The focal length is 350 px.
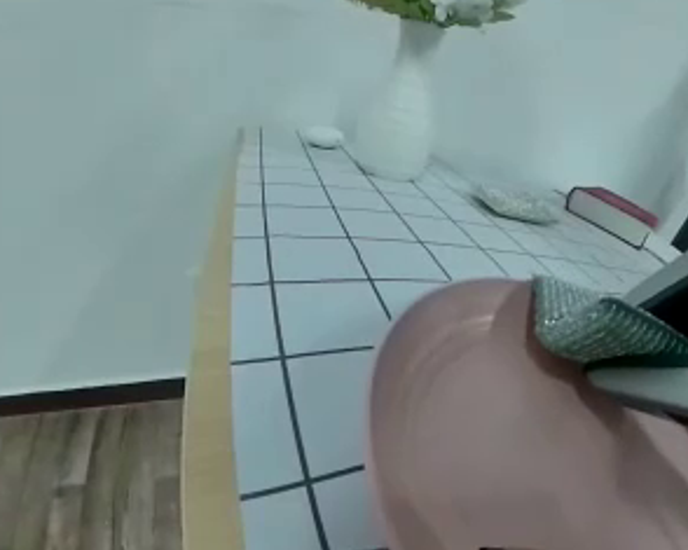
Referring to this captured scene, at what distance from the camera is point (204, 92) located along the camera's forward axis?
2.186 feet

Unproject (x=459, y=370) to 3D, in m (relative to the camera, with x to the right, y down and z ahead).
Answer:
(0.054, 0.044, 0.155)

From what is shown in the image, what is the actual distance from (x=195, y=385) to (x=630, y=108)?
1.179 metres

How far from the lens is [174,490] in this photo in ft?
2.534

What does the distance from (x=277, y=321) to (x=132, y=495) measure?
89.3 centimetres

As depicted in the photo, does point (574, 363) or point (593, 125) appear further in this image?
point (593, 125)

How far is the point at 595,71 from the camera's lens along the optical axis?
73.5 centimetres

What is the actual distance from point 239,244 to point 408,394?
0.588 ft

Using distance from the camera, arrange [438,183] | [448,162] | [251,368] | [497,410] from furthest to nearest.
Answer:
[448,162] > [438,183] > [251,368] > [497,410]

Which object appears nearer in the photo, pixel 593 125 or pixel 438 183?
pixel 438 183

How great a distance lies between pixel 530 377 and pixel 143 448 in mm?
1040

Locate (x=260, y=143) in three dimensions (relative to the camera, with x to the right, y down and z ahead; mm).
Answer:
(-128, -199, 562)

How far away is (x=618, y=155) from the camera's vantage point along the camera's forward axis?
86.5 cm

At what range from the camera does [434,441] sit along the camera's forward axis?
0.412 feet

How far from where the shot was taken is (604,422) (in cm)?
13.9

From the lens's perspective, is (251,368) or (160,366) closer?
(251,368)

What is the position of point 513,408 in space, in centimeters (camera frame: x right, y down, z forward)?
(7.8, 6.0, 14.3)

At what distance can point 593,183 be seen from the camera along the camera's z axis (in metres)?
0.904

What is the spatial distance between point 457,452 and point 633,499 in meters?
0.094

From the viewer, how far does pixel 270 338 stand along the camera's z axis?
183mm

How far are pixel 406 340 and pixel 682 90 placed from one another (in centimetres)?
129.4

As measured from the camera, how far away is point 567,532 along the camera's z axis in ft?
0.304

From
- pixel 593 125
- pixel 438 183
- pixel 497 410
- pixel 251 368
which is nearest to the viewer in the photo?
pixel 497 410
